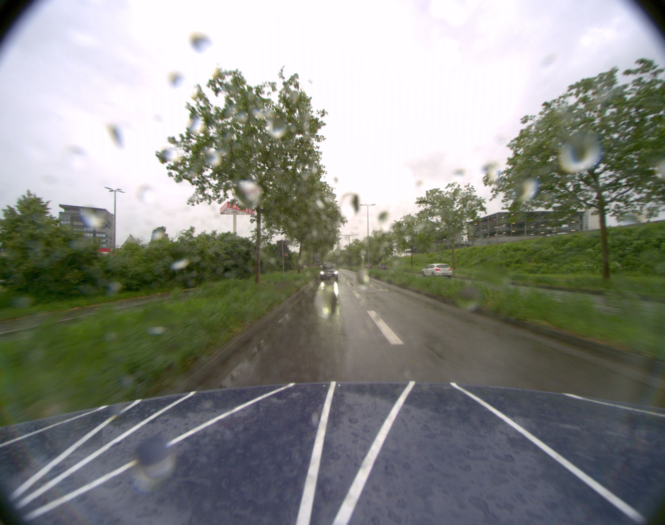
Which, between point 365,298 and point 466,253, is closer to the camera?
point 365,298

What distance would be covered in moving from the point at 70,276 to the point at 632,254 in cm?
4154

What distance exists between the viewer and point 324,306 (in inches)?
366

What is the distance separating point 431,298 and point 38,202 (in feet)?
78.6

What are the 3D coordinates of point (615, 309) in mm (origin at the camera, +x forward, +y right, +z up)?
(4913, 5933, -927)

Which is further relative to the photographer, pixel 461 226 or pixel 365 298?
pixel 461 226

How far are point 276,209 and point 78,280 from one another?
9.15 meters

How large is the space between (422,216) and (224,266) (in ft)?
80.8

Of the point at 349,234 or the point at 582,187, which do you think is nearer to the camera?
the point at 582,187

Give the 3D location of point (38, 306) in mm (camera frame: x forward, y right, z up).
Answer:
(8636, -10913, -1548)

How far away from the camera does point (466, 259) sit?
4946cm

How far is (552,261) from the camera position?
97.1 feet

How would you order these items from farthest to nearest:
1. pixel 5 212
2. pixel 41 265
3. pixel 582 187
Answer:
pixel 5 212, pixel 582 187, pixel 41 265

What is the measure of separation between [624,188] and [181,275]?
2417cm

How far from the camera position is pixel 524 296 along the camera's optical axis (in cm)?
673

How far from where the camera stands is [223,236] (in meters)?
25.1

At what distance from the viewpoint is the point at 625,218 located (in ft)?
42.6

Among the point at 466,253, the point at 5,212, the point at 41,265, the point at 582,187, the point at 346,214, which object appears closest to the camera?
the point at 41,265

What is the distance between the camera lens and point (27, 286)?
28.9 feet

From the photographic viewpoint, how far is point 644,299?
9.18 meters

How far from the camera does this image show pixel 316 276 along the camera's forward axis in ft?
86.4

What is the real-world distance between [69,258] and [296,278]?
11.2 m

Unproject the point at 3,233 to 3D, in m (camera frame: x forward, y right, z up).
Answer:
(13.47, -19.03, 1.81)
